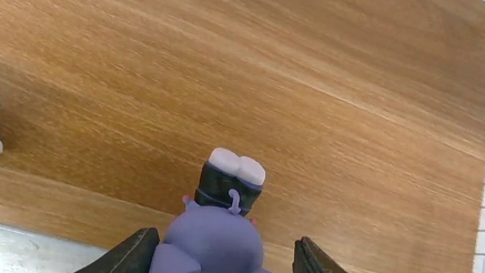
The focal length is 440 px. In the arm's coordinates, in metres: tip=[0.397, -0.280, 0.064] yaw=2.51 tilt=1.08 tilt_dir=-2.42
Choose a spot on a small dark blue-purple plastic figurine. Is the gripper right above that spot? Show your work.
Small dark blue-purple plastic figurine: at (209, 260)
Going straight down, the gripper lands at: (224, 243)
Offset right in the image ≈ -0.009 m
Offset up in the image ≈ -0.005 m
Image right, in the arm's axes = (cos(yaw), sin(yaw)) = (cos(2.51), sin(2.51)) = (-0.807, 0.590)
Image up, in the arm's axes = (-sin(yaw), cos(yaw)) = (-0.590, -0.807)
Move = offset right * image right + offset up * image up = -0.009 * (-0.807, 0.590) + (-0.005) * (-0.590, -0.807) = (0.010, -0.001) m
New position = tip + move = (0.397, -0.280) + (0.010, -0.001) = (0.407, -0.281) m
Distance to move = sqrt(0.010^2 + (-0.001)^2) = 0.010 m
Lined up (within 0.02 m)? 0.010 < 0.02, so yes
